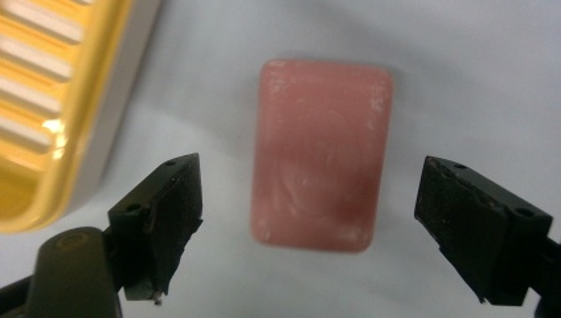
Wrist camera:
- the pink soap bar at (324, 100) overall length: 7 centimetres
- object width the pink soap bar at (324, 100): 5 centimetres
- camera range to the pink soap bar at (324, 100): 11 centimetres
